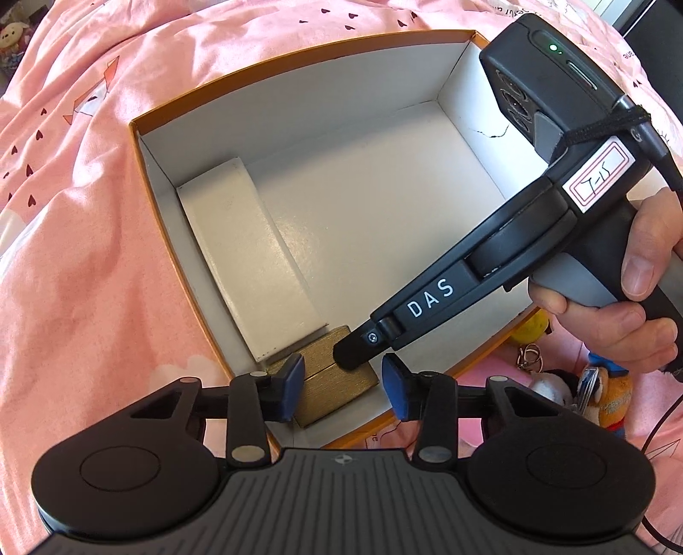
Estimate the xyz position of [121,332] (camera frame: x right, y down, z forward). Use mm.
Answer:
(-150, 32, 177)

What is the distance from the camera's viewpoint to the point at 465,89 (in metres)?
0.27

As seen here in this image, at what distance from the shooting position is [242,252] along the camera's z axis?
0.744ft

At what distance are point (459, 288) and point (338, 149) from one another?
22.9 centimetres

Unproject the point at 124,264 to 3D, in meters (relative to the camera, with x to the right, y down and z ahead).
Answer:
(-0.171, -0.016, 0.207)

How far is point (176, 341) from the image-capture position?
20.4cm

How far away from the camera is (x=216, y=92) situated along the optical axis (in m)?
0.17

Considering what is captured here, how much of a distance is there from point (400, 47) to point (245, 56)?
0.16 m

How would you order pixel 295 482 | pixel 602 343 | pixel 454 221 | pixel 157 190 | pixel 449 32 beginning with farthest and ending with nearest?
pixel 454 221, pixel 449 32, pixel 157 190, pixel 602 343, pixel 295 482

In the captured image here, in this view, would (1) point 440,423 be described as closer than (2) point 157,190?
Yes

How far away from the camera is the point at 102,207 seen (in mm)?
201

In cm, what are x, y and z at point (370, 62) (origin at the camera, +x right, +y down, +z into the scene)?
(2.2, -17.8, 21.0)

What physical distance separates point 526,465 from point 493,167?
319 millimetres

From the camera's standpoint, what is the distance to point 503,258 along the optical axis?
9.0 cm

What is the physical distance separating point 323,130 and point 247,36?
0.530 ft

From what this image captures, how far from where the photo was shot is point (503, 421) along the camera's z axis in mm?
68

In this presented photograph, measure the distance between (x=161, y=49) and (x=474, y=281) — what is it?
15.82 inches

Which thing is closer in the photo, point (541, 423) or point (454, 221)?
point (541, 423)

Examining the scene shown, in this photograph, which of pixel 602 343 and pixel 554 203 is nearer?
pixel 554 203

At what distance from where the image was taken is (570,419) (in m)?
0.06

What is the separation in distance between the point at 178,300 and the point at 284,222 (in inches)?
4.25

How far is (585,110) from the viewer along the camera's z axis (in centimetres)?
7.4

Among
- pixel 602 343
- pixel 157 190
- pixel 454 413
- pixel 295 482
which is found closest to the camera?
pixel 295 482
